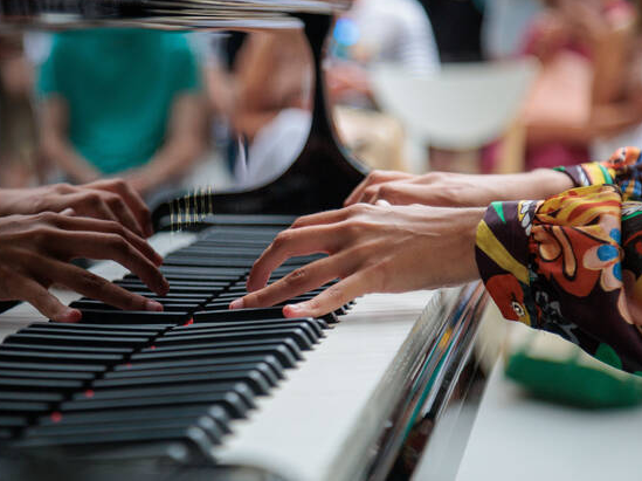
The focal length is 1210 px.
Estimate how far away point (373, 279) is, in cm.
96.9
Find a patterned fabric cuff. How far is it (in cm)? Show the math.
Pixel: (506, 256)
Edge pixels: (503, 201), (510, 318)
Apparent size = √((510 − 503)² + (318 − 201)²) = 117 px
Actual size ≈ 9.5 cm
Distance from the camera = focal length × actual size / apparent size = 1210 × 9.5 / 117 = 98.2 cm
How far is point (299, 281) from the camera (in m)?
0.94
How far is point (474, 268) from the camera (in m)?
1.01
